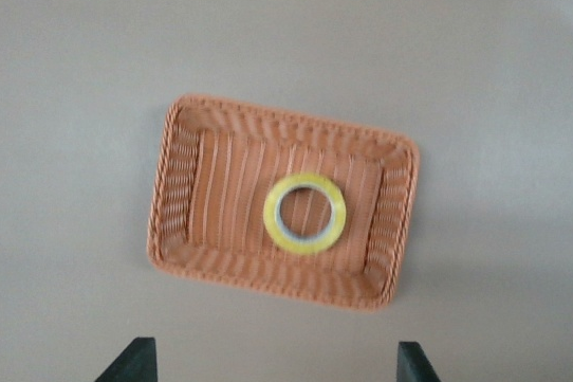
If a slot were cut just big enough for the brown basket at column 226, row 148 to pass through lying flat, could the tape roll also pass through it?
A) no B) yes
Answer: B) yes
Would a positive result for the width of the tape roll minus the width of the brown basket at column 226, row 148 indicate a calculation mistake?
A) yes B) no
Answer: A) yes
